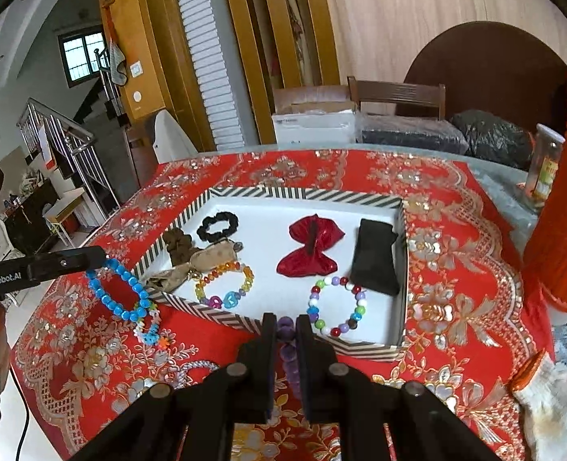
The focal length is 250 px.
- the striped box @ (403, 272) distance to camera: 23.4 centimeters
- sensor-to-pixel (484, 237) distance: 28.1 centimeters
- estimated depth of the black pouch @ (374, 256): 24.7 centimeters
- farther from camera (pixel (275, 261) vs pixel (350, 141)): Pixel (350, 141)
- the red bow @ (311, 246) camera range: 29.2 centimeters
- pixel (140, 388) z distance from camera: 19.0 centimeters
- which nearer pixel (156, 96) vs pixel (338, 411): Pixel (338, 411)
